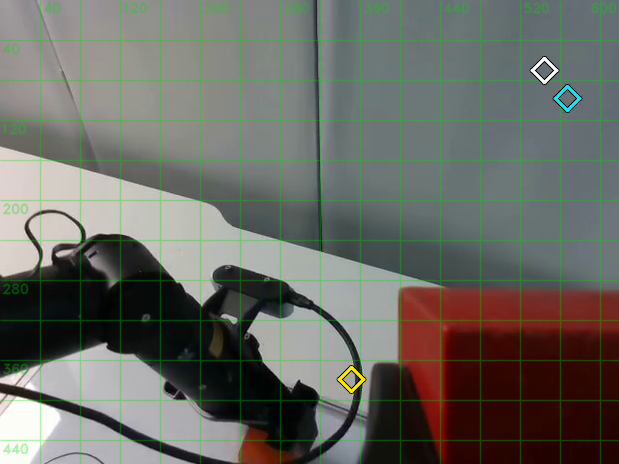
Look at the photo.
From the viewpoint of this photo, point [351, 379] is sixty-four centimetres away.
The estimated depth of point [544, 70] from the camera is fifty-five centimetres.
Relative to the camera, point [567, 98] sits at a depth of fifty-six centimetres.
